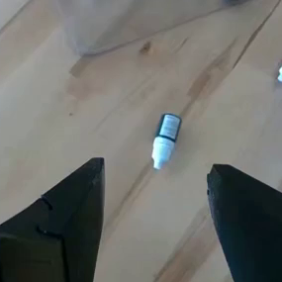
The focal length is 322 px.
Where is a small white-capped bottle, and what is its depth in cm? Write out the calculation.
Position in the image: (164, 138)
Opposite edges: (155, 169), (173, 114)
Size in the image = √((173 − 155)² + (169 − 114)²) = 58 px
Physical size ≈ 5.0 cm
Distance from the camera = focal length × physical size ÷ size in the image = 322 × 5.0 ÷ 58 = 27.8 cm
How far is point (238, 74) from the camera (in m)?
0.312
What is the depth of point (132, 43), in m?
0.329
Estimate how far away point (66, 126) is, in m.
0.298
